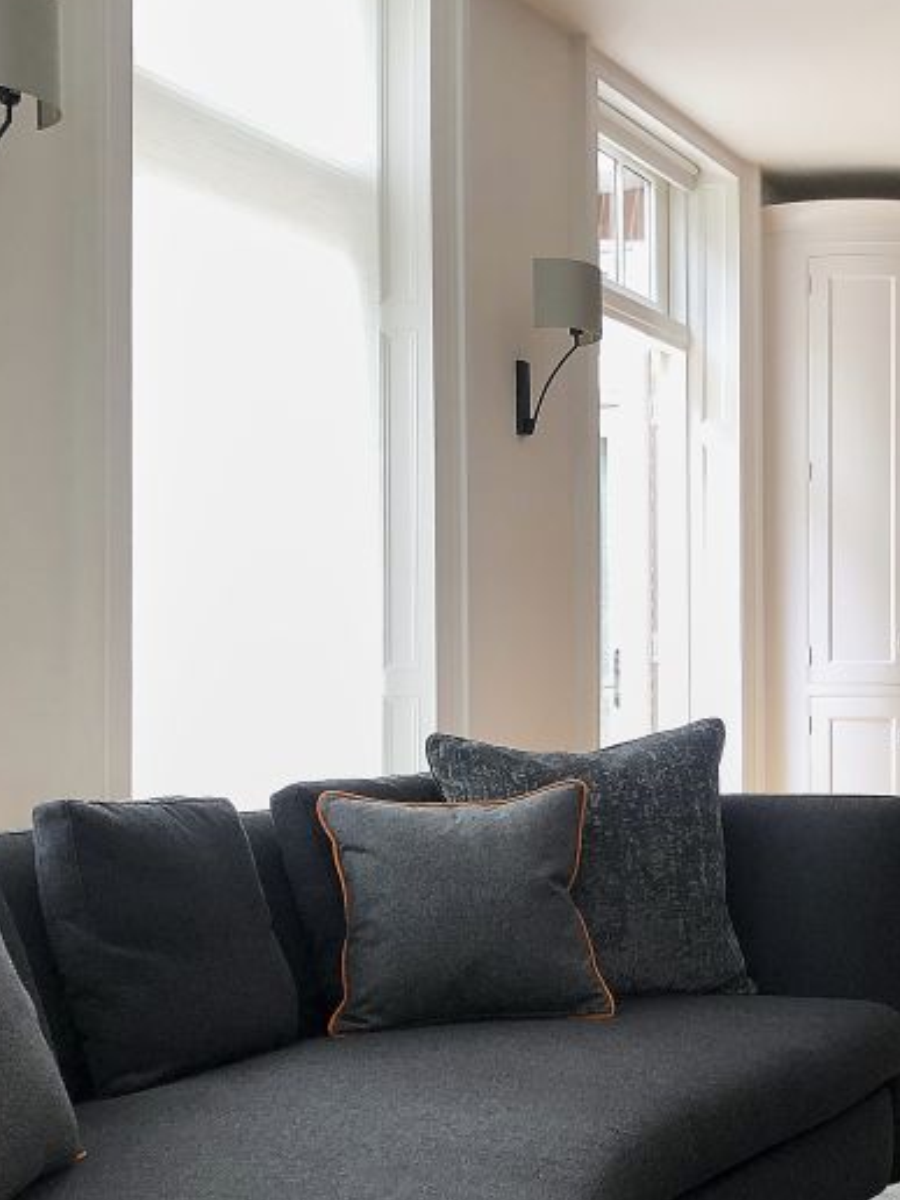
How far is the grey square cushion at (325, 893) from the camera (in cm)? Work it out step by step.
Edge pixels: (429, 775), (312, 1017)
True span ≈ 40.4 cm
Apparent span = sqrt((429 - 312)^2 + (1017 - 775)^2) = 269 px
Focal length ≈ 1890 px
Distance from the camera = focal length * true span / apparent span = 1890 * 40.4 / 269 = 283.9 cm
